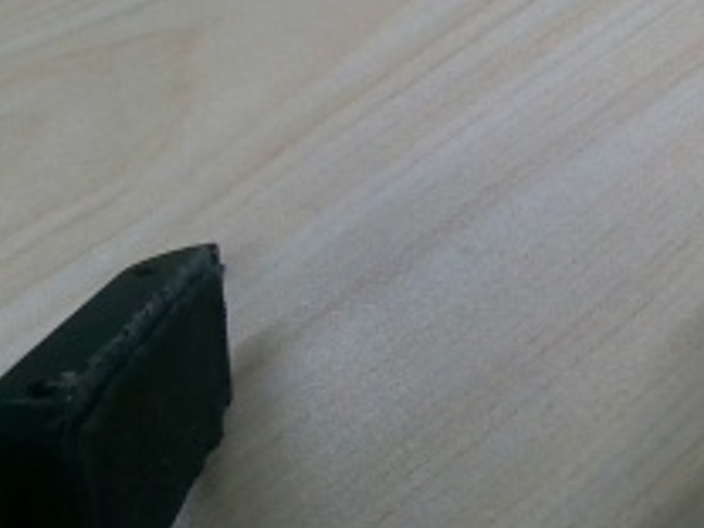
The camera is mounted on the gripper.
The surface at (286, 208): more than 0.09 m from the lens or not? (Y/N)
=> Y.
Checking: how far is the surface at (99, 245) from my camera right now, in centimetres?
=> About 13 cm.
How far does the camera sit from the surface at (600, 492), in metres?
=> About 0.11 m.
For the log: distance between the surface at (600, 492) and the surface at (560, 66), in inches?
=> About 3 in.
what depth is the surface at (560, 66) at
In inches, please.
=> About 5 in.
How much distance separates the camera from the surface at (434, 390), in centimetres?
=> About 11 cm.
